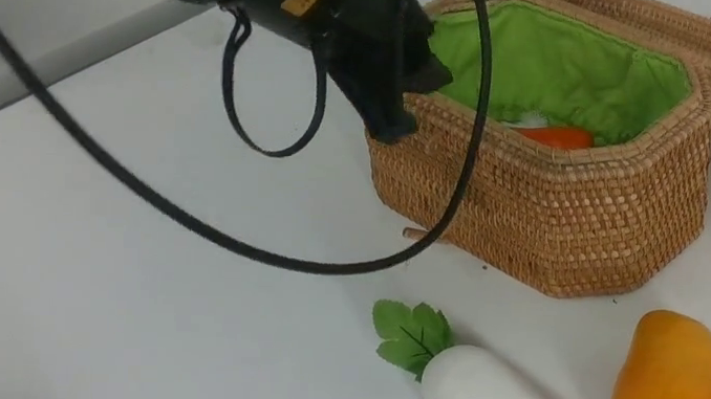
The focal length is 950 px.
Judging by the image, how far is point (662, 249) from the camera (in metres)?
0.660

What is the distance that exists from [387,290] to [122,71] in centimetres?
46.9

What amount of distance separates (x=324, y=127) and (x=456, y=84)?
171 mm

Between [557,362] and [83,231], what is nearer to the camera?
[557,362]

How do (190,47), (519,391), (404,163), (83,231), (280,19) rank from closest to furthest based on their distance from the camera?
(280,19) < (519,391) < (404,163) < (83,231) < (190,47)

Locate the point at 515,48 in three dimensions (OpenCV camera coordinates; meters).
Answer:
(0.126, -0.119, 0.748)

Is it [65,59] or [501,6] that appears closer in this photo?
[501,6]

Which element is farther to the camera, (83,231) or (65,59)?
(65,59)

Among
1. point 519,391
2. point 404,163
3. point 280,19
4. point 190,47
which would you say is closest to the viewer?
point 280,19

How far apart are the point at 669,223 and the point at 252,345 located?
0.310 meters

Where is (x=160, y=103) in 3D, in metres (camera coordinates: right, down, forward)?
(-0.191, -0.095, 0.980)

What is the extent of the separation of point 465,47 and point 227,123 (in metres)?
0.274

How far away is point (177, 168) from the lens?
2.911ft

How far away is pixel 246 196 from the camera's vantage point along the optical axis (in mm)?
835

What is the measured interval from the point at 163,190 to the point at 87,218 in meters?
0.067

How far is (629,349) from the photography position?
2.060ft

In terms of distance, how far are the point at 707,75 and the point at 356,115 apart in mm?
351

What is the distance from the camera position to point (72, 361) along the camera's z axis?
0.716 meters

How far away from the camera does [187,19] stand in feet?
3.692

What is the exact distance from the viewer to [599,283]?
65.6 centimetres

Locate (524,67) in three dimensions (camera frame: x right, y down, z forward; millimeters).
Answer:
(134, -105, 750)

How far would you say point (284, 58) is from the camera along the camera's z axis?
3.312 feet

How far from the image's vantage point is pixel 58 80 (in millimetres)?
1078
